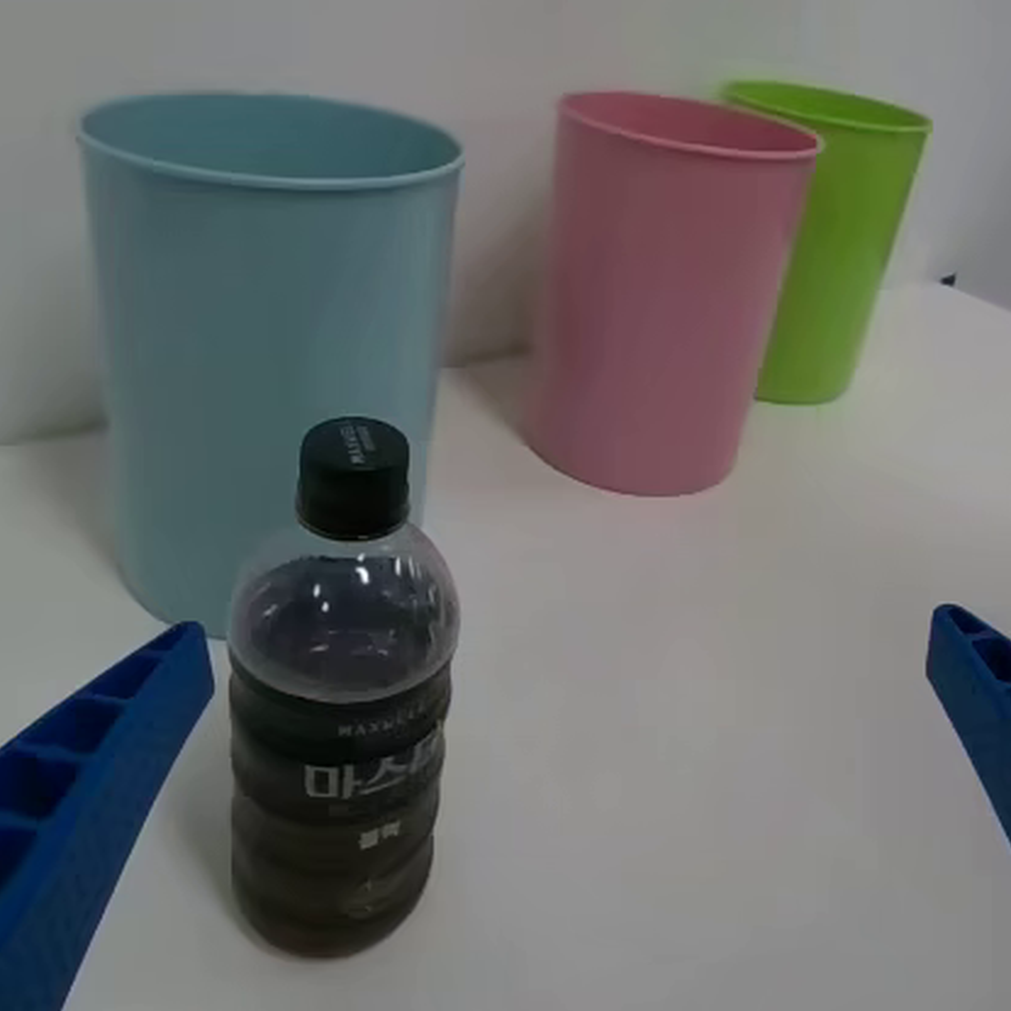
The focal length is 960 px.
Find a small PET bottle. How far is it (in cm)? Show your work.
Position in the image: (339, 732)
Endpoints: (230, 688), (449, 688)
Apparent span = 449 - 230 = 219 px
Physical span: about 6.3 cm
Distance from the camera = focal length * physical span / apparent span = 960 * 6.3 / 219 = 27.6 cm
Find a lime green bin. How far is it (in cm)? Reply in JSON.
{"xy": [829, 235], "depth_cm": 68.4}
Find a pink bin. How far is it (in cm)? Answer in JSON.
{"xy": [663, 283], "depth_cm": 54.1}
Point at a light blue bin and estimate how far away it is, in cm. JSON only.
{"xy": [264, 332], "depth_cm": 37.1}
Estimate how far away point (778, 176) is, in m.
0.521
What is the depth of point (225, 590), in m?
0.424
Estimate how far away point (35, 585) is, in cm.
45.5
